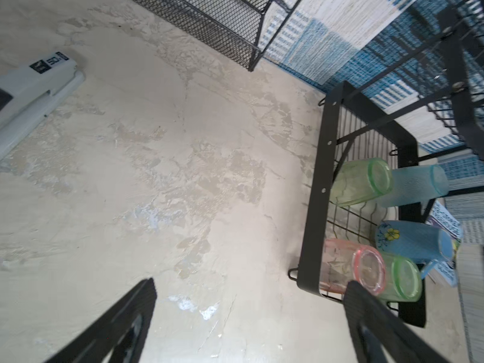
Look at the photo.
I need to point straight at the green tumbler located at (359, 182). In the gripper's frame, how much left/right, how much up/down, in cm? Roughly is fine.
The alignment correction needed for the green tumbler located at (359, 182) in the gripper's frame is 19 centimetres right and 8 centimetres down.
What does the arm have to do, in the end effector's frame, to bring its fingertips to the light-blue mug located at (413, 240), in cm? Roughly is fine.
In the end effector's own frame, reaching the light-blue mug located at (413, 240) takes a move of 31 centimetres right, 19 centimetres down and 23 centimetres forward.
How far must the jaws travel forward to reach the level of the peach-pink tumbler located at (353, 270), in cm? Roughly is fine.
Ignoring sideways offset, the peach-pink tumbler located at (353, 270) is ahead of the fingertips along the tool axis by 13 centimetres.
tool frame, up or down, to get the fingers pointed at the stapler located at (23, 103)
For pointing at the stapler located at (23, 103), the required vertical shift in the tool frame is up.
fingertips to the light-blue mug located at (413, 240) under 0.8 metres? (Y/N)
Y
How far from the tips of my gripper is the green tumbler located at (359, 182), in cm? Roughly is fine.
Measured at the fingertips, my distance to the green tumbler located at (359, 182) is 33 centimetres.
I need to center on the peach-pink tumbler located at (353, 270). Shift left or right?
From the hand's current position, the peach-pink tumbler located at (353, 270) is to the right.
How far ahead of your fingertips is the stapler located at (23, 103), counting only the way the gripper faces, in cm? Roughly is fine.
The remaining forward travel before the fingers are even with the stapler located at (23, 103) is 17 centimetres.
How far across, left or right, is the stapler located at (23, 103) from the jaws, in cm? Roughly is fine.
The lateral shift required before the jaws line up with the stapler located at (23, 103) is 25 centimetres left.
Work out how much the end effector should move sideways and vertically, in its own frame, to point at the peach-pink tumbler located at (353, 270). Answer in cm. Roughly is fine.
The sideways and vertical offset from the gripper's axis to the peach-pink tumbler located at (353, 270) is 14 centimetres right and 15 centimetres down.
